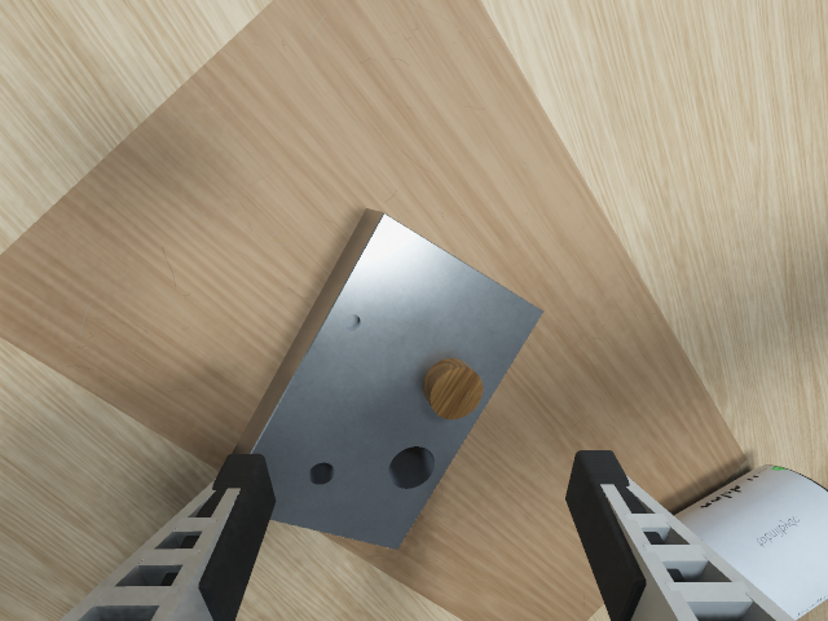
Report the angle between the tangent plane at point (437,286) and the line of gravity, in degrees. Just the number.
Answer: 90
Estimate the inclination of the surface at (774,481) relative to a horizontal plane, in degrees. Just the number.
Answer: 76
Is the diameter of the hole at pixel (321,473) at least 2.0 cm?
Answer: No
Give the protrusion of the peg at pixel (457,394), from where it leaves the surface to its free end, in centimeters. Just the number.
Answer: 1.0
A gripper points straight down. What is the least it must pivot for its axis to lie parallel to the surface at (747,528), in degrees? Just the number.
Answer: 10
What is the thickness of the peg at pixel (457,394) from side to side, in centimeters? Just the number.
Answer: 2.3
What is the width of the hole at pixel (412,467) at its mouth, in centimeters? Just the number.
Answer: 2.1
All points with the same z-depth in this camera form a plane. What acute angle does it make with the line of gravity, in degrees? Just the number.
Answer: 66
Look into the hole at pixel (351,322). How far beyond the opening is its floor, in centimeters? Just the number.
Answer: 0.5
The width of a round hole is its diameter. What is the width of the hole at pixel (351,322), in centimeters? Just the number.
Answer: 0.7
